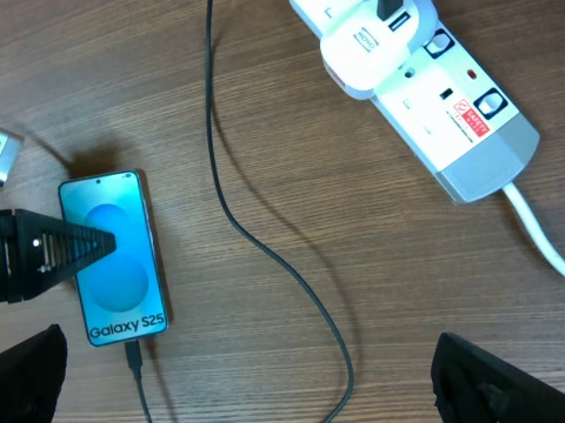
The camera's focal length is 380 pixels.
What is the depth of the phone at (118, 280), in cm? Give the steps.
Real size ≈ 14.6 cm
Edges: (97, 176), (130, 339)
Apparent size = √((130 - 97)² + (339 - 176)²) = 166 px
Depth = focal length × real size / apparent size = 380 × 14.6 / 166 = 33.4 cm
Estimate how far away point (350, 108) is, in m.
0.300
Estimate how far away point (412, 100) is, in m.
0.264
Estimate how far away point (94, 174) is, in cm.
35.5
